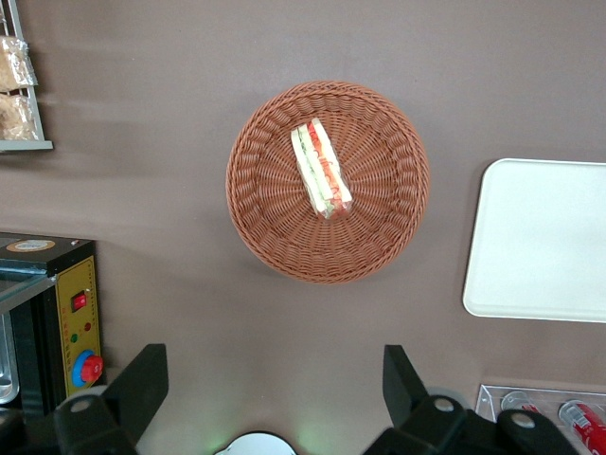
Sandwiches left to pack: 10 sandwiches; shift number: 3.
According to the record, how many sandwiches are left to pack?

10 sandwiches

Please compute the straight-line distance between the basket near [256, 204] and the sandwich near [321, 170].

14.5 cm

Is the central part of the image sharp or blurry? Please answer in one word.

Sharp

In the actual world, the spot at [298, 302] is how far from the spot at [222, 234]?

17.4 cm

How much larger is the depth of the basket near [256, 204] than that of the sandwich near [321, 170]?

10.0 cm

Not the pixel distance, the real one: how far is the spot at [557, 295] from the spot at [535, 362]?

13.1 cm

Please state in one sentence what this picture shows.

The picture shows a tabletop seen from above, with a wrapped sandwich in a round woven basket and several other items placed around it.

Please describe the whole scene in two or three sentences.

A round wicker basket holding a wrapped sandwich rests on a plain greyish-brown surface, with a white rectangular tray to its right. On the left are a rack of packaged items and a black and yellow appliance with red controls. Dark gripper parts appear along the bottom edge, and red and silver cans lie in a clear container at the lower right.

